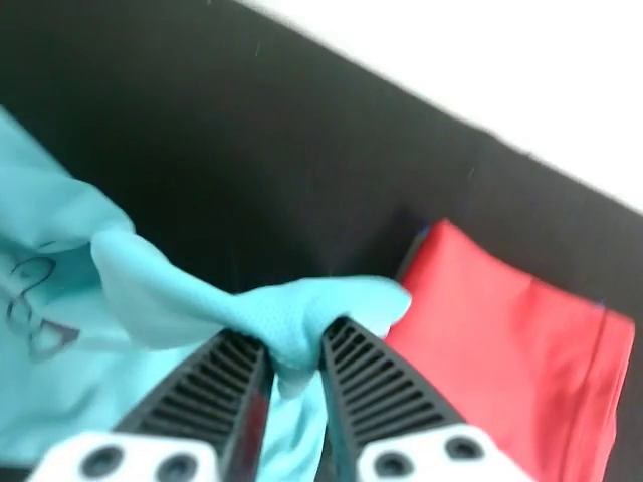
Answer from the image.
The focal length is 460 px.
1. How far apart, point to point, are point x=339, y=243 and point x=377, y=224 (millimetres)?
approximately 37 mm
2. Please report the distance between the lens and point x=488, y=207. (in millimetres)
approximately 398 mm
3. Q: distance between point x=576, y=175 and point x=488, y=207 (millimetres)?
approximately 103 mm
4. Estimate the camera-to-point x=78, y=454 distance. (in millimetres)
approximately 72 mm
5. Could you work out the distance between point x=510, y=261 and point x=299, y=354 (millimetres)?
approximately 315 mm
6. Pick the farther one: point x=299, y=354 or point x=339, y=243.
point x=339, y=243
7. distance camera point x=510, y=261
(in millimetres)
approximately 386 mm
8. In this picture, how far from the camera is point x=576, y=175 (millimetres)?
approximately 428 mm
